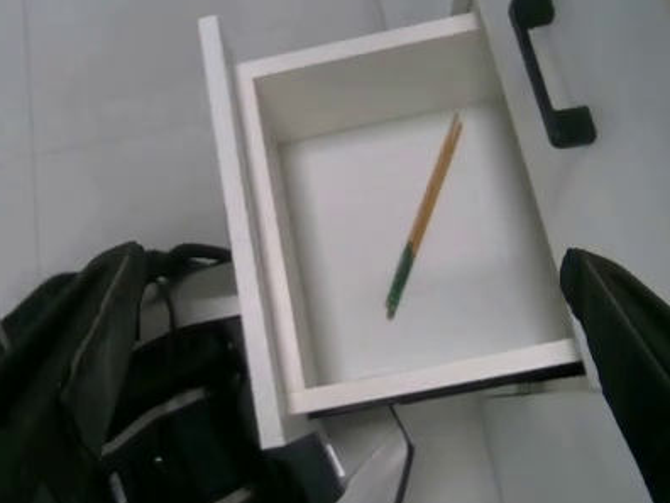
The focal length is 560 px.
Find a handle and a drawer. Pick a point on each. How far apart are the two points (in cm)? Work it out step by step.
Handle: at (567, 122), depth ≈ 30.5 cm
Drawer: at (330, 114), depth ≈ 59.3 cm
Gap in the image plane ≈ 15.2 cm
Depth gap = 59.3 - 30.5 = 28.8 cm
Total distance = √(gap in the image plane² + depth gap²) = √(15.2² + 28.8²) = 32.6 cm
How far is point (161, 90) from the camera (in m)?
1.10
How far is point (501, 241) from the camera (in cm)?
57.7
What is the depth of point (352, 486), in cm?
70.3
